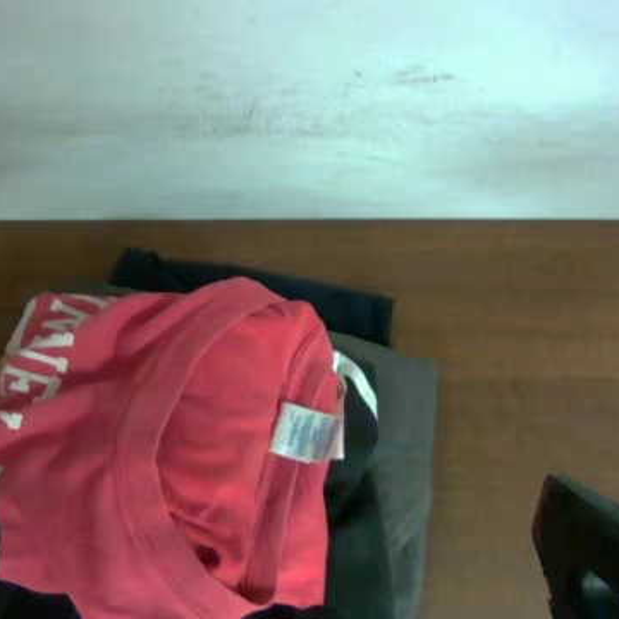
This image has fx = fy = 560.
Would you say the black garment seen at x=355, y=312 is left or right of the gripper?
right
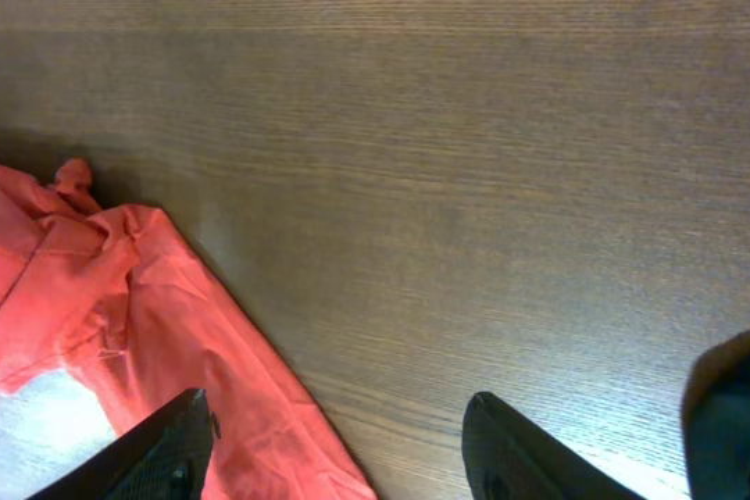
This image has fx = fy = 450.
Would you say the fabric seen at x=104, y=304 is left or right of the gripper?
left
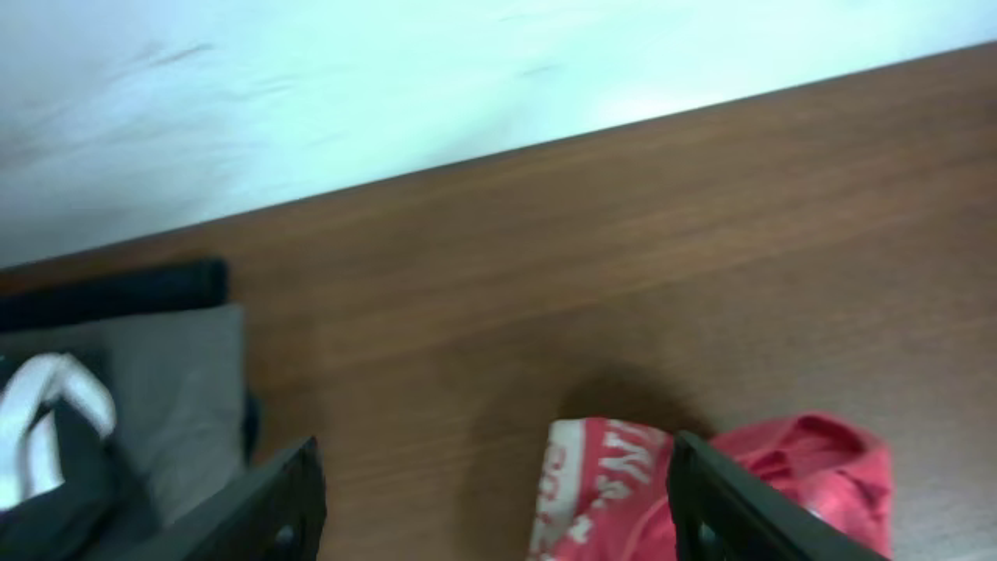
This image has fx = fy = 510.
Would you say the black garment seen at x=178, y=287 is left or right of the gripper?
left
